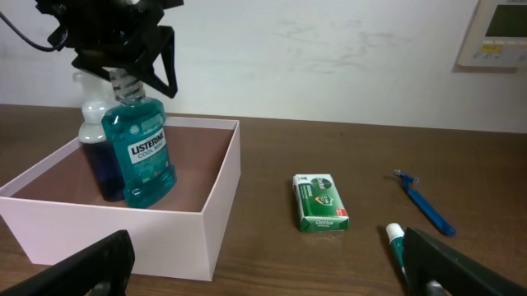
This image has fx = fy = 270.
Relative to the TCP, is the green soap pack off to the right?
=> Yes
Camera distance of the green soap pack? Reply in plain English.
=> 31.1 centimeters.
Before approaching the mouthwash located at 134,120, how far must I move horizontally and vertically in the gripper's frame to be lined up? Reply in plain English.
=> Shift 14.2 centimeters to the left and 2.5 centimeters down.
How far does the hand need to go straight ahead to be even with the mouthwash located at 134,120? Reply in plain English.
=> That'd be 20.9 centimeters.
